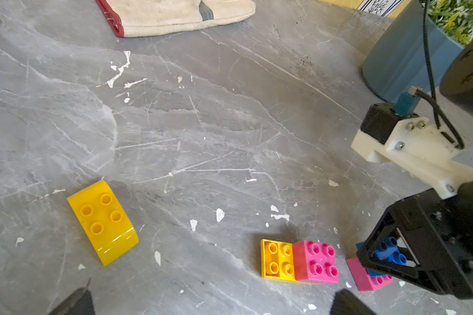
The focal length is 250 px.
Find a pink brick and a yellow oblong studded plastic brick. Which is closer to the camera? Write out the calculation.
Pink brick: pixel (313, 255), depth ≈ 21.9 cm
Yellow oblong studded plastic brick: pixel (107, 226), depth ≈ 19.7 cm
Compare the depths: 19.7 < 21.9
Answer: yellow oblong studded plastic brick
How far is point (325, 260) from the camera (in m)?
0.221
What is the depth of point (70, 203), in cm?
20.0
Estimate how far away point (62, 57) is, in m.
0.274
